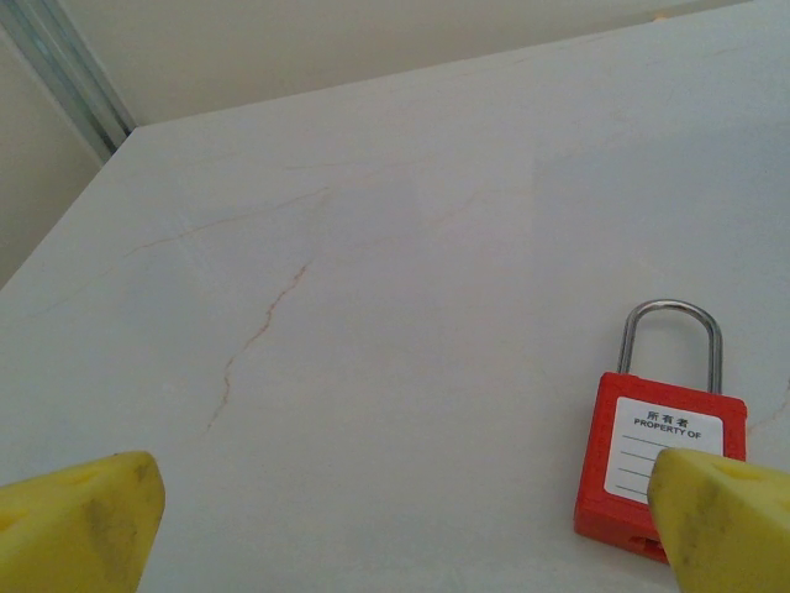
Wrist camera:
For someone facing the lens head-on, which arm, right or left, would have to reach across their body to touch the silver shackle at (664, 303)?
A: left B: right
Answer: B
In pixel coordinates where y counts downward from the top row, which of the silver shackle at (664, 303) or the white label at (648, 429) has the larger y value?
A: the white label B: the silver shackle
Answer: A
